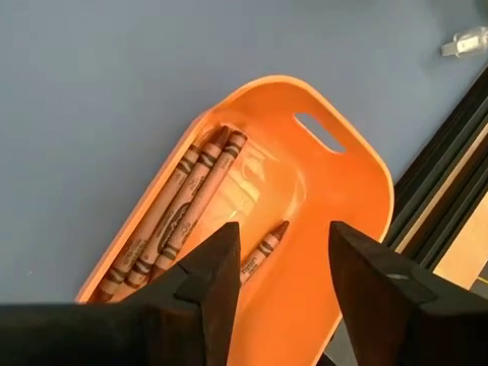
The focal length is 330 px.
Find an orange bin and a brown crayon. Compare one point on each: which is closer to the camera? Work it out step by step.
Orange bin: at (296, 182), depth ≈ 19.7 cm
Brown crayon: at (177, 209), depth ≈ 16.2 cm
Comparison: 16.2 < 19.7
Closer: brown crayon
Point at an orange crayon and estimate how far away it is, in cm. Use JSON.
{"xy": [267, 245], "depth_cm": 19.1}
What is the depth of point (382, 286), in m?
0.069
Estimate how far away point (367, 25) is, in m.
0.214
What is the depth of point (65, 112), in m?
0.140
